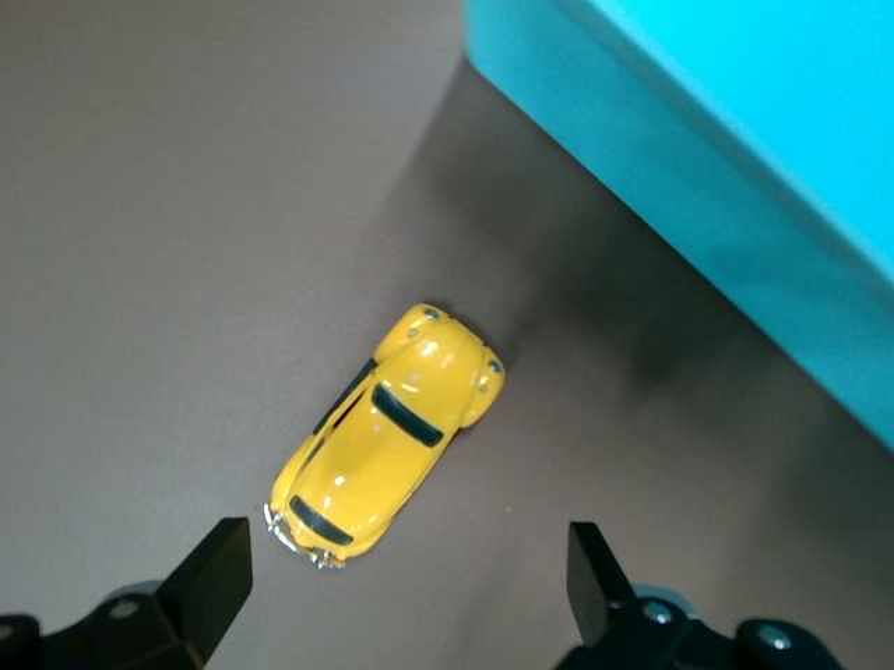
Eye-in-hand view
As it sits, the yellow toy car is 3 centimeters tall.
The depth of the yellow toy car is 20 centimeters.
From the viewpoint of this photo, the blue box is 15 centimeters away.
